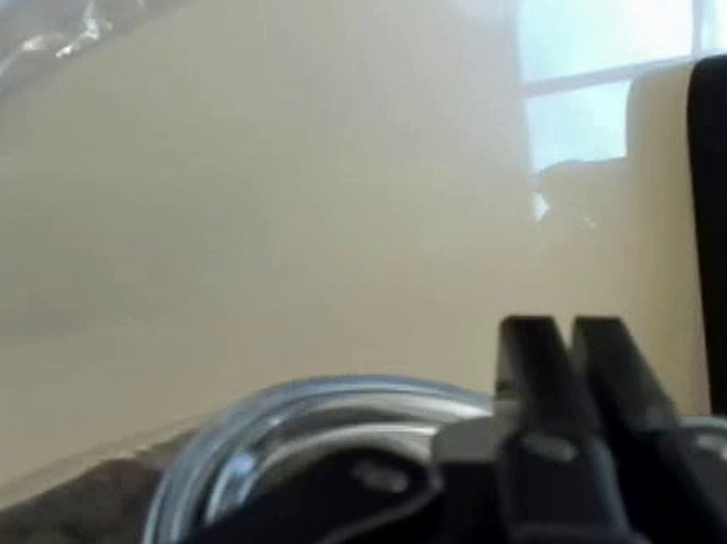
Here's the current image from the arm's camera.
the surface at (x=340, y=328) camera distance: 41 cm.
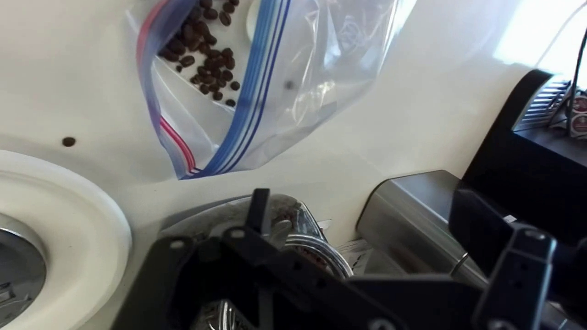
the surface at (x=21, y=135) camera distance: 23 cm.
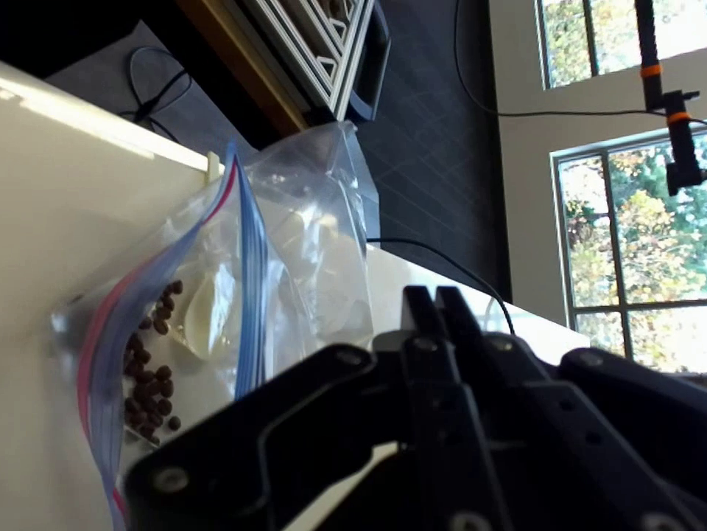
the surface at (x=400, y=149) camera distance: 298 cm.
